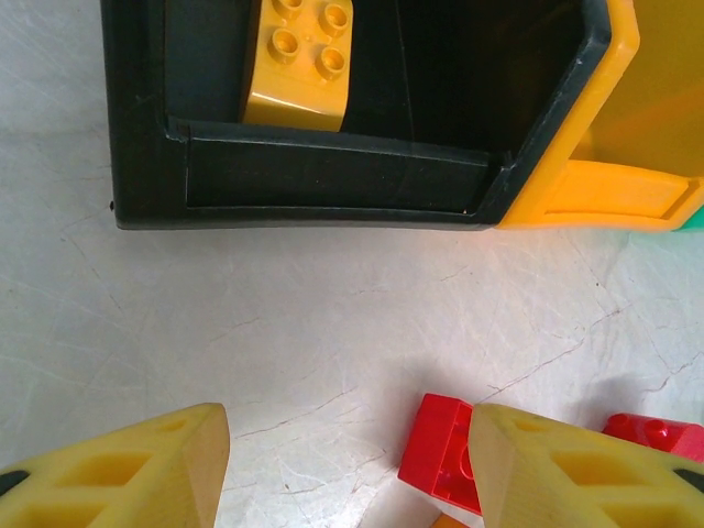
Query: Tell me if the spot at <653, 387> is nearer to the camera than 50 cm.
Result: Yes
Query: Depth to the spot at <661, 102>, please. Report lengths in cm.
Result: About 20.7 cm
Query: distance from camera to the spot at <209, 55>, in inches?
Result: About 5.7 in
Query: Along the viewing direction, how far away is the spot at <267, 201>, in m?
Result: About 0.107 m
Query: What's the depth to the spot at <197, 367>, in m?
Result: About 0.130 m
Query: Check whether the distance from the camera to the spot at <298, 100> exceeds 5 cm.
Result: Yes
